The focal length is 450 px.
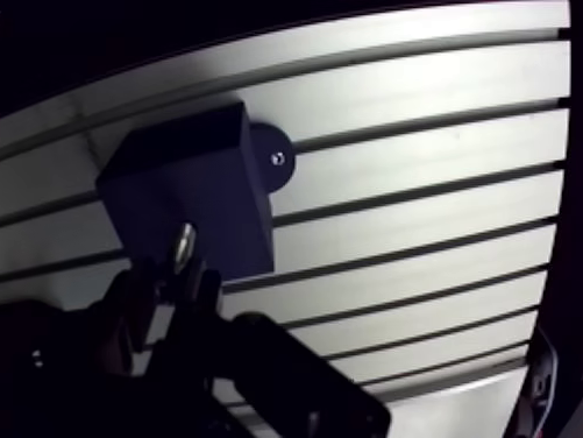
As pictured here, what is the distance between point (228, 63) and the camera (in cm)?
24.5

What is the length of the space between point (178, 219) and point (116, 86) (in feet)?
0.32

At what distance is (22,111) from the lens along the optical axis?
244 millimetres

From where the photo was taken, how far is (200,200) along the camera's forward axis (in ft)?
0.69

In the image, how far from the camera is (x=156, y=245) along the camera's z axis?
222 millimetres

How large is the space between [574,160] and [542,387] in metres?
1.22

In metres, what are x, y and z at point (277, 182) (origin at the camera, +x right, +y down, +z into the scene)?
(-0.008, -0.022, 0.272)

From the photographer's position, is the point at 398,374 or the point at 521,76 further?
the point at 398,374

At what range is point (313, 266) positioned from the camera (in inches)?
12.90

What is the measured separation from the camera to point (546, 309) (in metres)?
1.72

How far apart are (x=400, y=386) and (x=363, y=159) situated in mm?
255

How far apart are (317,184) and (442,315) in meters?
0.17

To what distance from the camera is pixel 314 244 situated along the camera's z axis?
317 mm

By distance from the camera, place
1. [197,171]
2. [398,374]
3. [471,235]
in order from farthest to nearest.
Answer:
1. [398,374]
2. [471,235]
3. [197,171]

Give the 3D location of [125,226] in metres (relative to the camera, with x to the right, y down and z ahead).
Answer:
(-0.084, 0.004, 0.215)

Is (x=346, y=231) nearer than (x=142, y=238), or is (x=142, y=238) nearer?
(x=142, y=238)

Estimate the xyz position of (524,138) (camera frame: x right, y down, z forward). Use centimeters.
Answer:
(16.7, -5.8, 28.4)

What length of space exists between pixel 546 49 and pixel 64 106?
1.040ft

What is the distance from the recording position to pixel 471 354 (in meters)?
0.40

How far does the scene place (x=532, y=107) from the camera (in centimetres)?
27.8

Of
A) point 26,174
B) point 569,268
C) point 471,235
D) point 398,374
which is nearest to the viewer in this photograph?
point 26,174

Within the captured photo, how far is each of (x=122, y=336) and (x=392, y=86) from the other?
0.21 metres

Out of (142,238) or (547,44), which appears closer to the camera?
(142,238)
